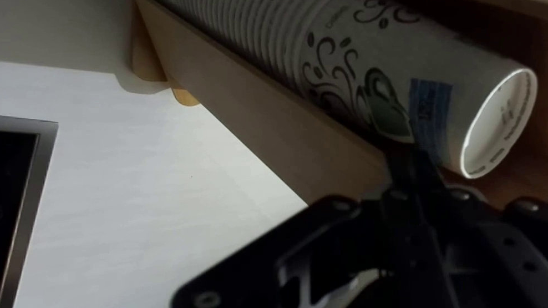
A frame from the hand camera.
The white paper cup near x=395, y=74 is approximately 62 mm in width.
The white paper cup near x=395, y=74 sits 199 mm from the camera.
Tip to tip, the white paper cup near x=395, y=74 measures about 126 mm.
